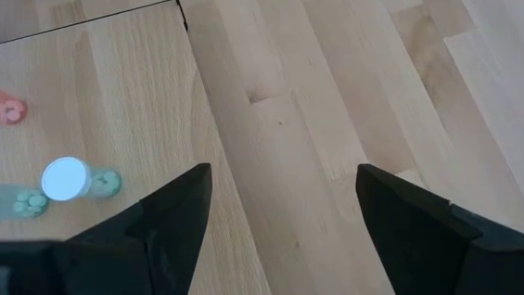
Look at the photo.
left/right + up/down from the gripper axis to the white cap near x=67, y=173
Move the gripper 13.0 centimetres to the left and 3.5 centimetres down.
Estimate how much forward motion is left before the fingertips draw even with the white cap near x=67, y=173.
6.5 centimetres ahead.
